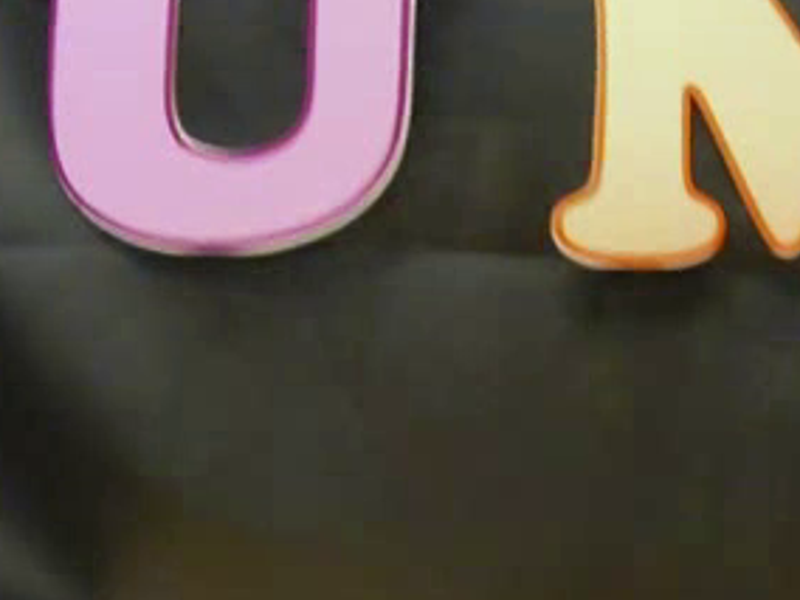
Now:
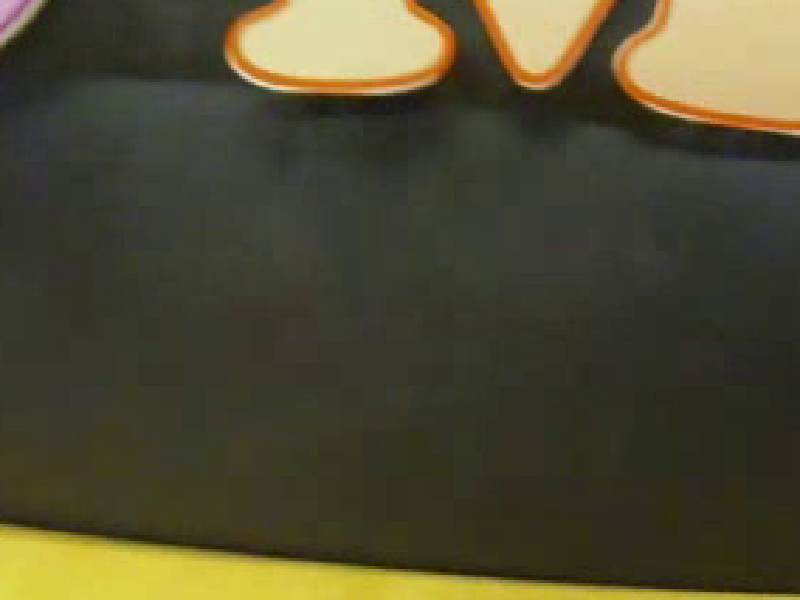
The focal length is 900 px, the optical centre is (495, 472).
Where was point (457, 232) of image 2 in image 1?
[732, 372]
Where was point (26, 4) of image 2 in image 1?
[372, 185]
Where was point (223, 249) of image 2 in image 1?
[544, 392]
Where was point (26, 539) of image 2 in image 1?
out of view
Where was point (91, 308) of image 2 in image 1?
[426, 443]
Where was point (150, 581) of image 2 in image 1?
out of view
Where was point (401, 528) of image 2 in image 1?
out of view
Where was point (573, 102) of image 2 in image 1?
out of view
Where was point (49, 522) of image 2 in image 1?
out of view
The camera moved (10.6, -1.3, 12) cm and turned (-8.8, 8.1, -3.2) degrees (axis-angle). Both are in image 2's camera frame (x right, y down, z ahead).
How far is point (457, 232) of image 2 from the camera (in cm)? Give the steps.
Match in image 1: (732, 372)
Lens distortion: too large to triangulate
Depth by eye: about 48.4 cm
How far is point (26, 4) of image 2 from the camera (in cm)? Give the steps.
Match in image 1: (372, 185)
Lens distortion: too large to triangulate
Depth by eye: about 38.1 cm
